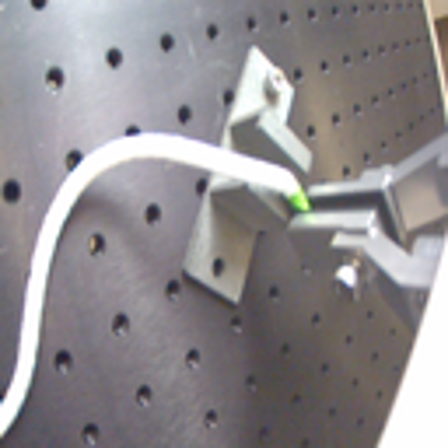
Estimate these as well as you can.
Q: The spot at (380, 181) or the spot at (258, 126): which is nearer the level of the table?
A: spot at (258, 126)
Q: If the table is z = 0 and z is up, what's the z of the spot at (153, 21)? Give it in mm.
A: 0
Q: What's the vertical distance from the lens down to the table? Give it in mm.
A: 132
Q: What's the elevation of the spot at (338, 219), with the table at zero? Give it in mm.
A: 60
